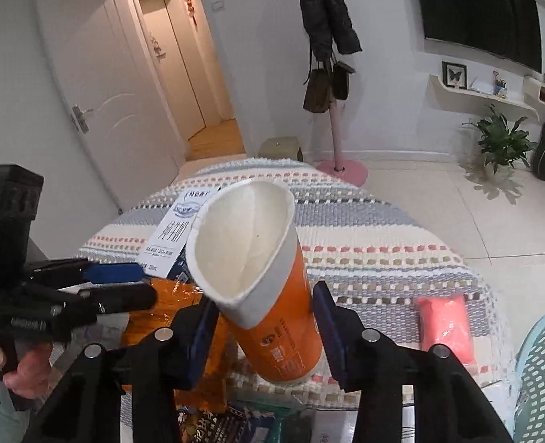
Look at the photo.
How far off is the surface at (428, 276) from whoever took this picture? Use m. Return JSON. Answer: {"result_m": 0.19}
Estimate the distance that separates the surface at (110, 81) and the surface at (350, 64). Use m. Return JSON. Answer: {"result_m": 1.66}
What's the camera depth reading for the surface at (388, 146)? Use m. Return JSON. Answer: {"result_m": 1.58}
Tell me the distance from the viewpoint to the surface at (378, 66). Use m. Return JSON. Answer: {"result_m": 1.22}
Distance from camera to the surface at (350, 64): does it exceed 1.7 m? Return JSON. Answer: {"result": false}
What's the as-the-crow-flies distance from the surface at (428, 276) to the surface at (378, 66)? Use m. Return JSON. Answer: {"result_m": 1.55}
